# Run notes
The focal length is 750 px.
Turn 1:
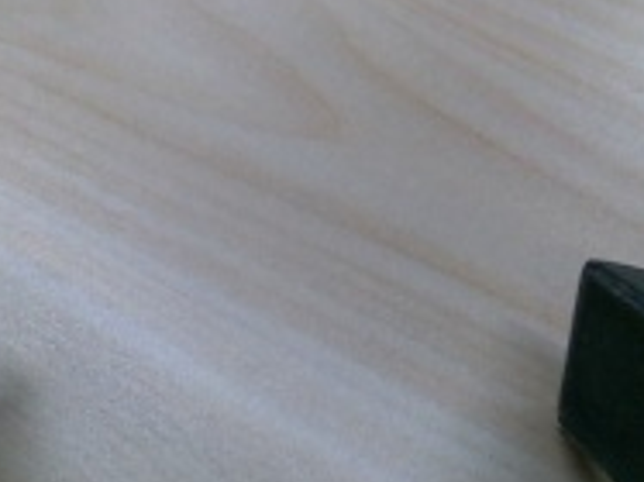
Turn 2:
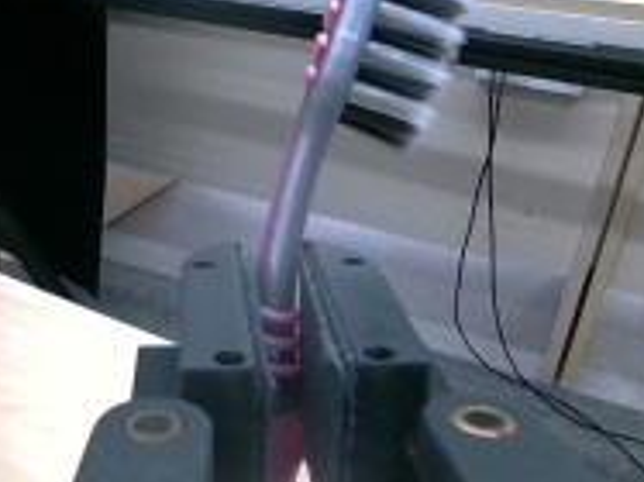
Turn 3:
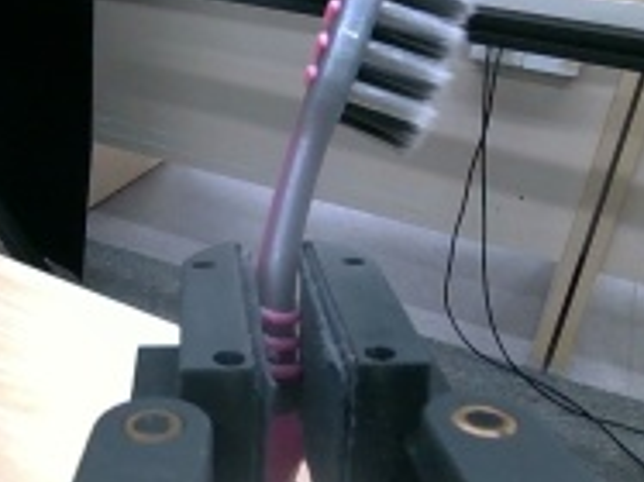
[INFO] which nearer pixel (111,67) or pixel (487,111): pixel (487,111)
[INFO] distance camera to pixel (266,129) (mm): 1637
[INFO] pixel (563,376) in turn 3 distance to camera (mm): 1614
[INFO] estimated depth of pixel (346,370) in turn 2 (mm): 79
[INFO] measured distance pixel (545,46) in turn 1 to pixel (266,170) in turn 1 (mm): 58
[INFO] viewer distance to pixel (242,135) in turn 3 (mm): 1669
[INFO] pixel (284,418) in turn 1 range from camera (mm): 103
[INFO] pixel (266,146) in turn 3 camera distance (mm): 1655
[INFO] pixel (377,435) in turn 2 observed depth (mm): 79
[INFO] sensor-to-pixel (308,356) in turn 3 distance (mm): 94
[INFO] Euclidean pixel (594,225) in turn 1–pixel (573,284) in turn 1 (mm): 12
